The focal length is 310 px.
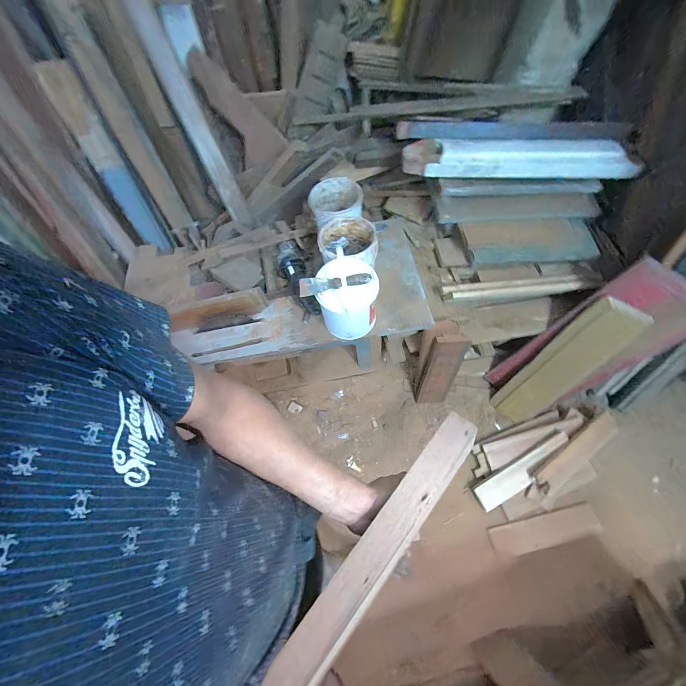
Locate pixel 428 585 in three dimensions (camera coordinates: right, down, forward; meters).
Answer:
(0.347, 0.981, 1.246)

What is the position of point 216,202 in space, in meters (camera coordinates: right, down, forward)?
(-0.563, -0.625, 1.371)

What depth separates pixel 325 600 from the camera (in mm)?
386

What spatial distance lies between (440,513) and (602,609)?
592mm

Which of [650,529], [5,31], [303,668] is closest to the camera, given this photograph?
[303,668]

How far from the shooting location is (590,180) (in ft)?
3.483

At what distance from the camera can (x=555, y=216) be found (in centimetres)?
124.4

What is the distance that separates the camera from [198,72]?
134.3cm

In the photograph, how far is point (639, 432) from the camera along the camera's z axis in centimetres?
139.6

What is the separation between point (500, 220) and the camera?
4.066 feet

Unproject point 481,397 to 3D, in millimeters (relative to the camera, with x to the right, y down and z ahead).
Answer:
(647, 255, 1440)

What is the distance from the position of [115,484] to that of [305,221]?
136.1cm

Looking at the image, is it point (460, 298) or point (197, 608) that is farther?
point (460, 298)

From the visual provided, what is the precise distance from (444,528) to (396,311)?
956 mm

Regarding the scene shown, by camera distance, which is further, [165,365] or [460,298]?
[460,298]

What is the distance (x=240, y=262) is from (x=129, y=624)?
1.057 metres

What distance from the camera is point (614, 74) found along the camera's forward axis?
0.983 m

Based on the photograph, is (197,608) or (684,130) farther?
(684,130)

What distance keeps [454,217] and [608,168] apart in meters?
0.494

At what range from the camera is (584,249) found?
1.235 meters

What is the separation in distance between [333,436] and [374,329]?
0.619 meters

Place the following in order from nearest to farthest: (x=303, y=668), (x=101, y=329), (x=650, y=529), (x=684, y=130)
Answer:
(x=101, y=329)
(x=303, y=668)
(x=684, y=130)
(x=650, y=529)

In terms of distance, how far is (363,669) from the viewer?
111.7 cm
